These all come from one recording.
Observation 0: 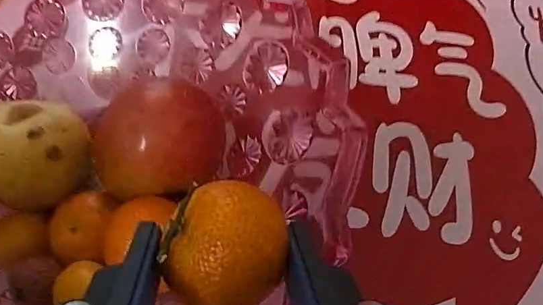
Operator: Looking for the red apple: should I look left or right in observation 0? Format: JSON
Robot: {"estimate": "left"}
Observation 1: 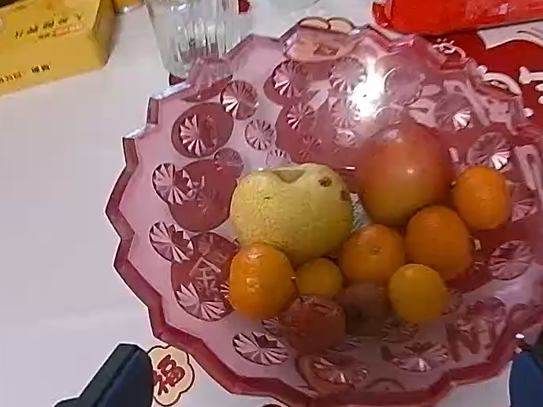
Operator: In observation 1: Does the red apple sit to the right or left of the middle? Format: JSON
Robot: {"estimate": "right"}
